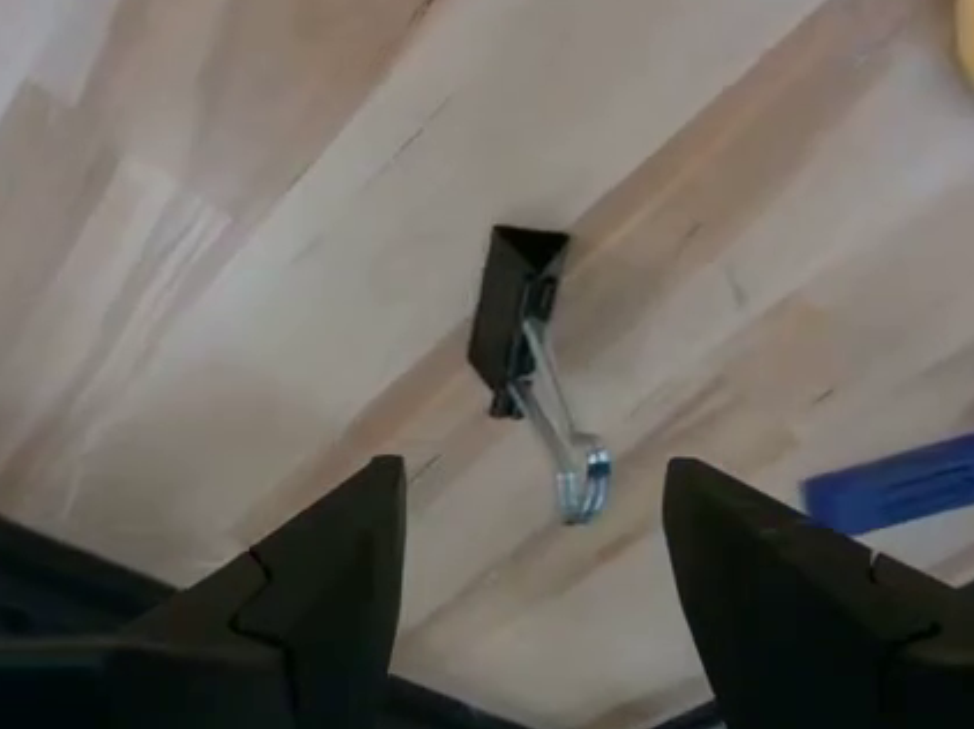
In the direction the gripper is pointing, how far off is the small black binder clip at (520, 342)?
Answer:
0.041 meters.
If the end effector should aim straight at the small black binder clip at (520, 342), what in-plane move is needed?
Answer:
Left: 0.001 meters, then up: 0.009 meters.
